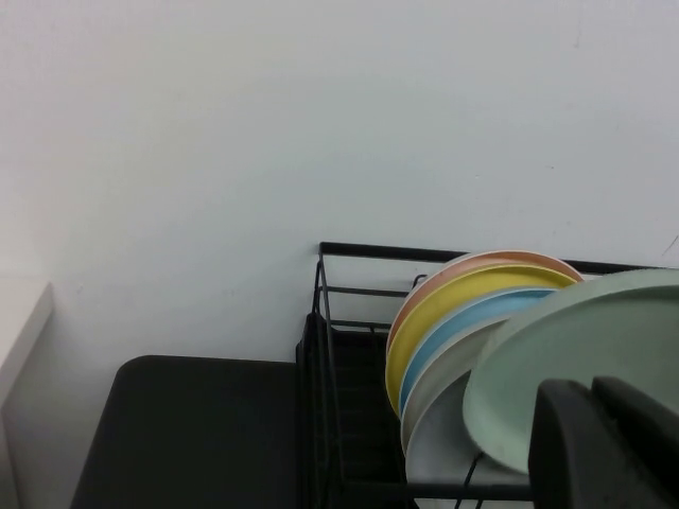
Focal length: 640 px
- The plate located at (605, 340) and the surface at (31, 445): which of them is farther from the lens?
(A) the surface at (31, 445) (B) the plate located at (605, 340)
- A
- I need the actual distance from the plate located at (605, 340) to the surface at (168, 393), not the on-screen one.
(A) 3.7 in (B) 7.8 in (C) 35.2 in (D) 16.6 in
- D
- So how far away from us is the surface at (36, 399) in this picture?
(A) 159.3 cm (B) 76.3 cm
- B
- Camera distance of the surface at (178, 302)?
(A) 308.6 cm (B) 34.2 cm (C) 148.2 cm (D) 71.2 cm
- D
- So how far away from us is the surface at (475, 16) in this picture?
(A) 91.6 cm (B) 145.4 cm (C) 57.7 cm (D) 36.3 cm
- C
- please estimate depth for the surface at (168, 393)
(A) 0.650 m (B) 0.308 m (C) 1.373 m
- A
